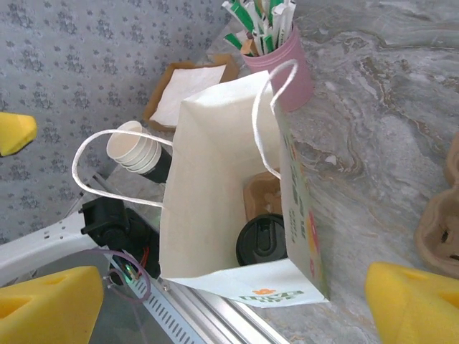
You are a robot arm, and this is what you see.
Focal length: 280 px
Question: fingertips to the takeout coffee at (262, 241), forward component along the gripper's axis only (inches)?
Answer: 8.3 in

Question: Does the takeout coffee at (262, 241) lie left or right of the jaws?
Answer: right

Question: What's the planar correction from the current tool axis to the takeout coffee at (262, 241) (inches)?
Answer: right by 1.6 in; down by 6.2 in

